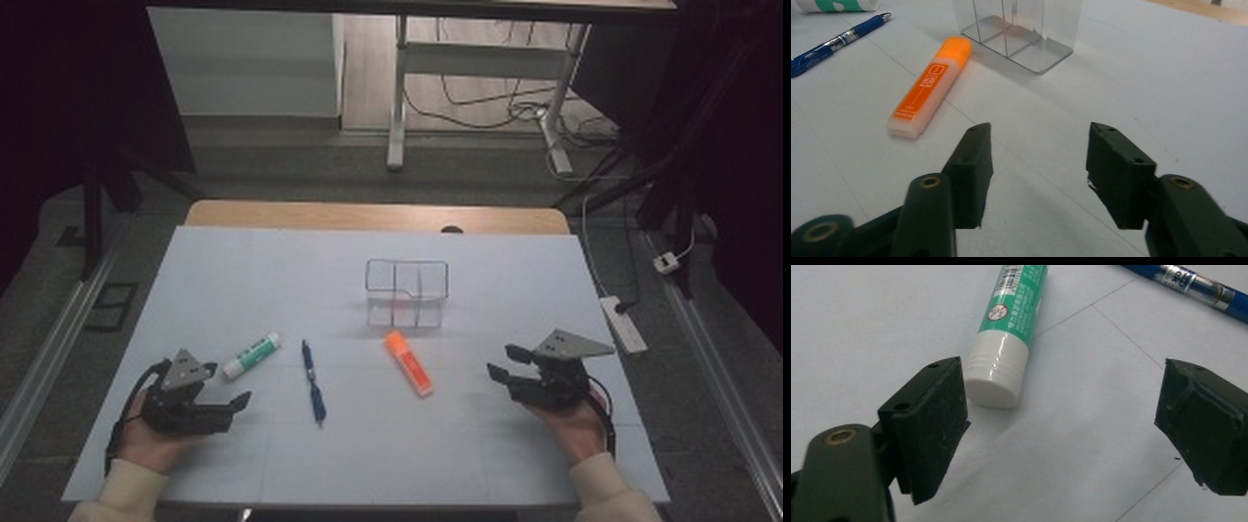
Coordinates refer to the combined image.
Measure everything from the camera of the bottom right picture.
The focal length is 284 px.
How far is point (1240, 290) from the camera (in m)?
0.164
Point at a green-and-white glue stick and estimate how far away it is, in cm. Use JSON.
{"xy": [1007, 321], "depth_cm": 12.5}
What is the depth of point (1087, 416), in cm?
13.0
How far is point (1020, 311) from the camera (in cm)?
12.9
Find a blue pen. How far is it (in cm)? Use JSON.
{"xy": [1210, 292], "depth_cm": 15.4}
